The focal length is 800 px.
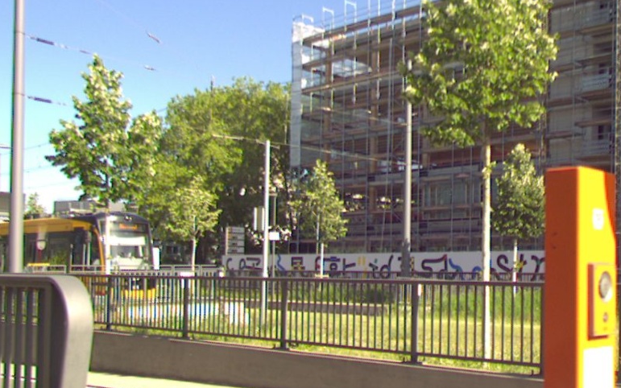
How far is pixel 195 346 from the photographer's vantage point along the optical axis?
12541 millimetres

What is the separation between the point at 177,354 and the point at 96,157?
559 cm

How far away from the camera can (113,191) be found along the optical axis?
1744cm

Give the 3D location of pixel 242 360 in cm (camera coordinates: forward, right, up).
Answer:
(1173, -96, -236)

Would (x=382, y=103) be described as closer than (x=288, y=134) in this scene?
Yes

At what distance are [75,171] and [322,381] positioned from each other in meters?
8.87

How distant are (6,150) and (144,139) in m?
9.82

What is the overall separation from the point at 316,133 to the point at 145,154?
51455mm

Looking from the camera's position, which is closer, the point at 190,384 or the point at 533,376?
the point at 533,376

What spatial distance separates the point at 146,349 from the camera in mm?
13614

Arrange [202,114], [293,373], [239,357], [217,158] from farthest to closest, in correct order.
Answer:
[202,114]
[217,158]
[239,357]
[293,373]

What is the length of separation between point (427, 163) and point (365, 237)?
7096mm

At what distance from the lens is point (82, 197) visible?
17.6 metres

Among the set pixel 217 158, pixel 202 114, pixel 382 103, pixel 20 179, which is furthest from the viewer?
pixel 202 114

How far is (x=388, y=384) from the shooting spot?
9.50 m

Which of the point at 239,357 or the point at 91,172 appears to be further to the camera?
the point at 91,172

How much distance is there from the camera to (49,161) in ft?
58.3

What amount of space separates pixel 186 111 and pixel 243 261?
13.7 meters

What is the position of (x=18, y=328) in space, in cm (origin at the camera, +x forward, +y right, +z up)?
(408, -141, -65)

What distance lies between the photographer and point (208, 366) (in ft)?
39.8

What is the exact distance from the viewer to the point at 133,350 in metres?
13.9

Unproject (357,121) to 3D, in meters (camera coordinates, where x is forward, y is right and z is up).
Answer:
(72.14, 4.36, 6.22)

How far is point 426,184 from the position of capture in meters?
56.1
